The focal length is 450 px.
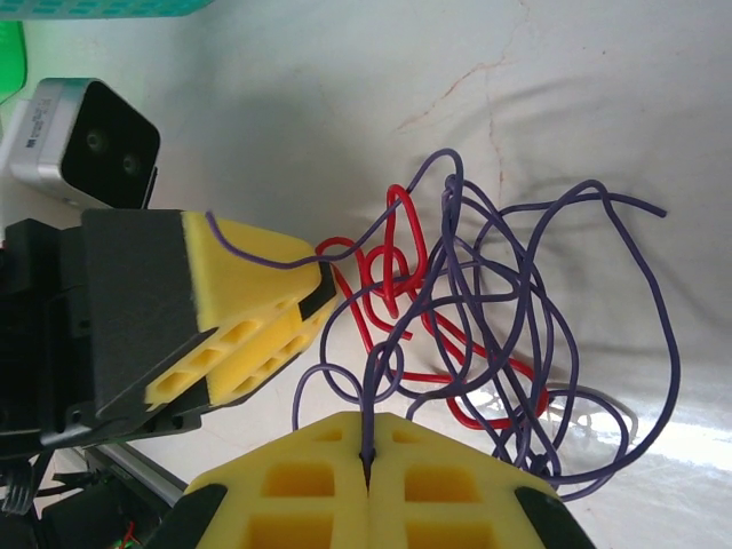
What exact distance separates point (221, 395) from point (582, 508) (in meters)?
0.122

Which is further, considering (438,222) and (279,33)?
(279,33)

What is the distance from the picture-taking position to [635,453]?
12.3 cm

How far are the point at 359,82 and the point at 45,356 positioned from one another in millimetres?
139

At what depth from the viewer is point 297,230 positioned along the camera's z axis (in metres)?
0.208

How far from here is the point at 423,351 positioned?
0.170 metres

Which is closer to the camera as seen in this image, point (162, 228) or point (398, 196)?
point (162, 228)

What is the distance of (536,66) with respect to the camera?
12.7cm

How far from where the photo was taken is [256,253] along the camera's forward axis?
0.127m

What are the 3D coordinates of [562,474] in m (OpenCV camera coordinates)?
(0.062, 0.062, 0.139)

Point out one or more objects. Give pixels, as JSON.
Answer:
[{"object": "red cable", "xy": [395, 304]}, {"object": "purple cable", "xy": [372, 396]}]

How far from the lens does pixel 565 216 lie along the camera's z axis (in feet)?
0.421

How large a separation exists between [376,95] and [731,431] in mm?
147

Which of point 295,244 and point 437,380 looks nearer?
point 295,244

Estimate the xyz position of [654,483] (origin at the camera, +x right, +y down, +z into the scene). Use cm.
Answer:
(8.0, 5.8, 12.3)

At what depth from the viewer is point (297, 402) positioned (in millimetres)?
228

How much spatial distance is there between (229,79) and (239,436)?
205mm

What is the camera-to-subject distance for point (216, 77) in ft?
0.768
